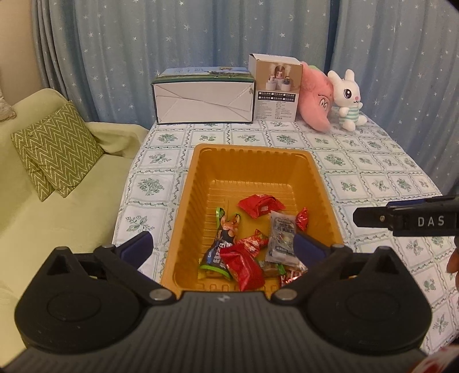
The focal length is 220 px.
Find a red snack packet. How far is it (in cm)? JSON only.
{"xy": [257, 205], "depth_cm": 34.0}
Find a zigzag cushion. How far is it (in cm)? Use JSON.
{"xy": [62, 147], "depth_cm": 81.3}
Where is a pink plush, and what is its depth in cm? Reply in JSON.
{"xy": [316, 91], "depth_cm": 57.1}
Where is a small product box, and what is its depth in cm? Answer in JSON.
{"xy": [278, 74], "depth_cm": 52.4}
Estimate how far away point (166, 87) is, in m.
0.52
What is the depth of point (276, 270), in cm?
26.8
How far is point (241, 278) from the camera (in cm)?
24.0
